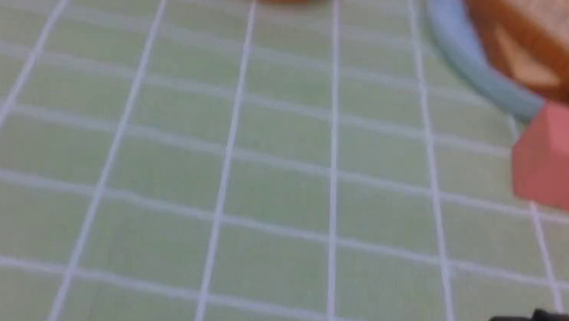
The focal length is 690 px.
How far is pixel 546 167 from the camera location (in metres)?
0.304

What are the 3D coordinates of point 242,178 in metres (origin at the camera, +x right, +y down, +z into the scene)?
(-0.018, 0.008, 0.295)

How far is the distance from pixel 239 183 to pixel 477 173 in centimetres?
11.8

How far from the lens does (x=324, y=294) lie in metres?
0.260

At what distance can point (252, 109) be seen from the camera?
0.331 m

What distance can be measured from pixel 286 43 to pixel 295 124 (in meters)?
0.067

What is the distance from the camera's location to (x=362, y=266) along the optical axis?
27.4 centimetres

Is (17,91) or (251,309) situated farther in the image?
(17,91)

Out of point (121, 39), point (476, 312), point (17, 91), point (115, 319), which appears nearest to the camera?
point (115, 319)

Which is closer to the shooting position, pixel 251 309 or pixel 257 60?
pixel 251 309

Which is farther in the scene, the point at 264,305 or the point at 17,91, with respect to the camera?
the point at 17,91

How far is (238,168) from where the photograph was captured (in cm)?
29.9

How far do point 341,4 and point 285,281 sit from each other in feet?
0.707

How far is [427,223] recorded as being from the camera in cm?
30.0

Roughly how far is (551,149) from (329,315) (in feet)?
0.410

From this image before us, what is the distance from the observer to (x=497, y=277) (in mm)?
286

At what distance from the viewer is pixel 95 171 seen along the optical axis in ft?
0.917

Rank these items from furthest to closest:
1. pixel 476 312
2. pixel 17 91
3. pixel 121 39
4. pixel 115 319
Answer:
pixel 121 39
pixel 17 91
pixel 476 312
pixel 115 319

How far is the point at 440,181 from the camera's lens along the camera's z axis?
323 mm

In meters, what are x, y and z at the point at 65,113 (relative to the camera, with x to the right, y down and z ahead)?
(-0.096, -0.020, 0.301)

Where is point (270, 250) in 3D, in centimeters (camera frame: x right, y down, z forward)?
(-0.6, 3.5, 26.9)

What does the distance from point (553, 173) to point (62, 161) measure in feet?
0.687

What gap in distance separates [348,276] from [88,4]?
0.204m
